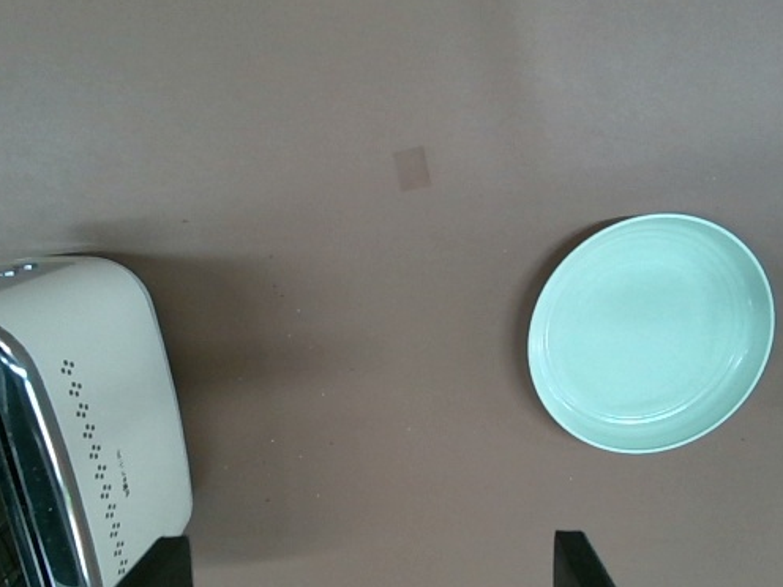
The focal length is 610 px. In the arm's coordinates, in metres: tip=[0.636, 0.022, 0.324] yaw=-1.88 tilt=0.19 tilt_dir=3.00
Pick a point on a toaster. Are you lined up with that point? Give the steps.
Toaster: pixel (48, 467)
Going straight down, the gripper lands at: (388, 280)
Gap right in the image: about -0.178 m
Gap up in the image: about -0.055 m
Image right, in the arm's axes = (cos(yaw), sin(yaw)) = (cos(-1.88), sin(-1.88)) = (-0.304, -0.953)
Image up, in the arm's axes = (-sin(yaw), cos(yaw)) = (0.953, -0.304)
Move = gap right * image right + gap up * image up = -0.178 * (-0.304, -0.953) + (-0.055) * (0.953, -0.304) = (0.002, 0.186) m
Target = tip + move = (0.636, 0.022) + (0.002, 0.186) = (0.638, 0.208) m
Distance to move = sqrt(0.002^2 + 0.186^2) = 0.186 m
Lined up (within 0.02 m)? 0.186 >= 0.02, so no
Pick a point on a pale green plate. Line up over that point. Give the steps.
Pale green plate: pixel (654, 321)
Going straight down, the gripper lands at: (388, 280)
Gap right in the image: about 0.215 m
Gap up in the image: about -0.038 m
Image right, in the arm's axes = (cos(yaw), sin(yaw)) = (cos(-1.88), sin(-1.88)) = (-0.304, -0.953)
Image up, in the arm's axes = (-sin(yaw), cos(yaw)) = (0.953, -0.304)
Move = gap right * image right + gap up * image up = 0.215 * (-0.304, -0.953) + (-0.038) * (0.953, -0.304) = (-0.102, -0.193) m
Target = tip + move = (0.636, 0.022) + (-0.102, -0.193) = (0.534, -0.171) m
Distance to move = sqrt((-0.102)^2 + (-0.193)^2) = 0.218 m
Lined up to begin with (within 0.02 m)? 0.218 >= 0.02, so no
